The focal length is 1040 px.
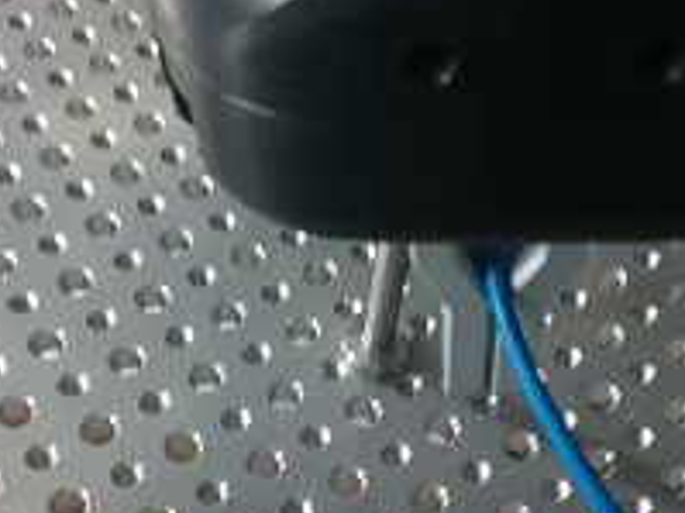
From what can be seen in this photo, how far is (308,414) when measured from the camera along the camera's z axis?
25.7 centimetres

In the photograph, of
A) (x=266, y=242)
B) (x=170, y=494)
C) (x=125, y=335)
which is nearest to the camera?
(x=170, y=494)

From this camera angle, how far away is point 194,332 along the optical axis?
0.885 ft

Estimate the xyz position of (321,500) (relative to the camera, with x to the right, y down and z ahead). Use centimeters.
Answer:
(-0.5, 5.7, 24.3)

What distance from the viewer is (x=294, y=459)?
249 millimetres

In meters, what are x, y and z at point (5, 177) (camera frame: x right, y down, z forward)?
(-0.094, -0.022, 0.301)

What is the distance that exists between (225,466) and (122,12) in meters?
0.164

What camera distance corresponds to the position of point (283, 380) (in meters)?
0.263

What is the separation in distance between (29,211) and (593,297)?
157mm

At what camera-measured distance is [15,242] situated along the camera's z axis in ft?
0.928

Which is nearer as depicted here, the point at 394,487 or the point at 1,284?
the point at 394,487

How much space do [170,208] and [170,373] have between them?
54mm

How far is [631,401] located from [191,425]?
0.368 ft

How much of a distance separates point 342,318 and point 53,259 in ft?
0.253

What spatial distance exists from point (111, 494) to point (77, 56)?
0.147 m

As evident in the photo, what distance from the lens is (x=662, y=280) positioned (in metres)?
0.292

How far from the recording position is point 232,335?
0.886ft

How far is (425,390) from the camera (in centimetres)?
26.4

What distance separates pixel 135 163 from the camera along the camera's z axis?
0.304 meters

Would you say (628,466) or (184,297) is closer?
(628,466)

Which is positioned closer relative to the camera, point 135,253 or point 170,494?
point 170,494

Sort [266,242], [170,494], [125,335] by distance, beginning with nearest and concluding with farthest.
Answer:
[170,494] → [125,335] → [266,242]

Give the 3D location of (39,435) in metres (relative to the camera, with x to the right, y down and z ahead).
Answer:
(-0.071, 0.042, 0.248)
